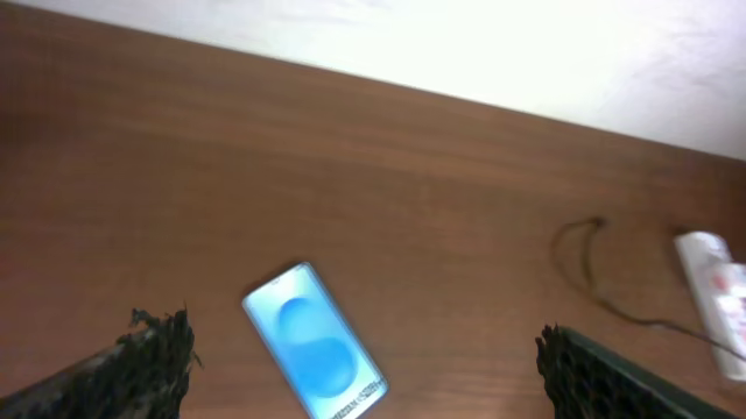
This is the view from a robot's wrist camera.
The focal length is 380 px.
From the current fingertip position, the phone is reached by moving 5.1 centimetres left, 22.5 centimetres down and 20.0 centimetres forward.
